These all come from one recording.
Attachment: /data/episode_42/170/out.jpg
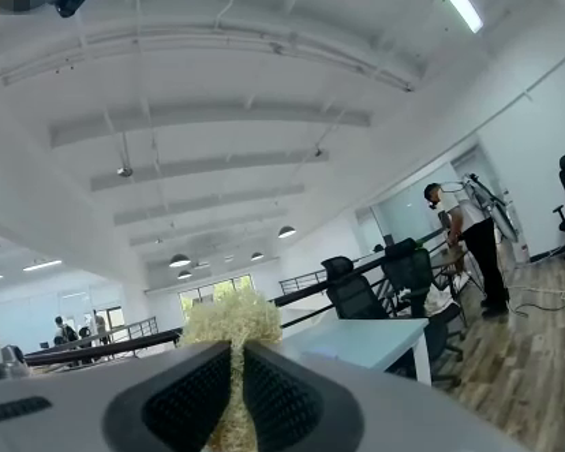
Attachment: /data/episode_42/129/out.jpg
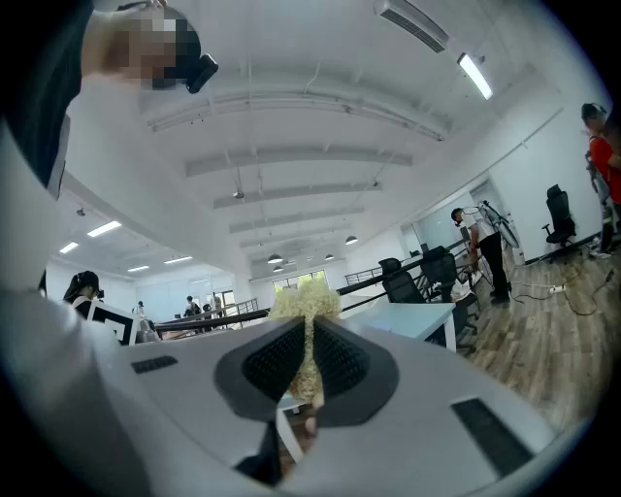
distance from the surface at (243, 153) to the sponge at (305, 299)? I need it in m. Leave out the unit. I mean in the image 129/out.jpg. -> 3.11
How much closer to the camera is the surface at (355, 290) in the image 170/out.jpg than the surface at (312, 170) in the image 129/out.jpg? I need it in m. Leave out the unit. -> 1.82
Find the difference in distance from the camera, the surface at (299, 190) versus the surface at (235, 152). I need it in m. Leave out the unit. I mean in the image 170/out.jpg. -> 2.55
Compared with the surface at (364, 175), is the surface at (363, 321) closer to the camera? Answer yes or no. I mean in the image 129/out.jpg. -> yes
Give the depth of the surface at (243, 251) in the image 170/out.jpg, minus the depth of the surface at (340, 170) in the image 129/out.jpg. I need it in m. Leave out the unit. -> 4.25
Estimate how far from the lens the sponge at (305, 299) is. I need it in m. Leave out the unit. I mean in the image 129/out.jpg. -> 0.11
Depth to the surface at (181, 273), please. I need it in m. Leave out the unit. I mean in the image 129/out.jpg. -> 4.58
